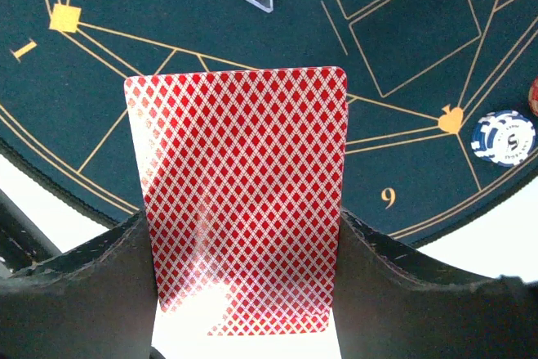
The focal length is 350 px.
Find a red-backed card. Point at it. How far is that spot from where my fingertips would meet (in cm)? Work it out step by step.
Where the fingertips would meet: at (243, 205), depth ~ 14.9 cm
Red-backed card: at (238, 132), depth ~ 10.2 cm
Forward = object depth - fingertip depth = 10.2 - 14.9 = -4.7 cm
Right of the fingertips ~ -0.1 cm
Down from the fingertips ~ -2.7 cm
Straight-line distance = sqrt(forward**2 + right**2 + down**2) = sqrt((-4.7)**2 + (-0.1)**2 + (-2.7)**2) = 5.4 cm
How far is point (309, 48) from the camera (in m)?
0.247
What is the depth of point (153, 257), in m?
0.085
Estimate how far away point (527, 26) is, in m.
0.266
